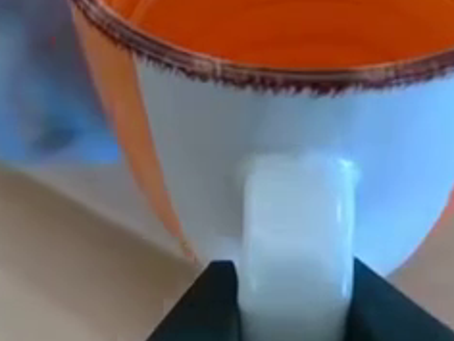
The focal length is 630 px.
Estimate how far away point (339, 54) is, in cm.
15.3
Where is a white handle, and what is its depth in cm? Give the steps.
Location: (297, 259)
Endpoints: (239, 269), (352, 274)
Apparent size = sqrt((352 - 239)**2 + (274 - 269)**2) = 113 px
Actual size ~ 1.6 cm
Depth = focal length * actual size / apparent size = 630 * 1.6 / 113 = 8.9 cm
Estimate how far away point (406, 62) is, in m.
0.083
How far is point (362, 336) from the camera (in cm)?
7.7
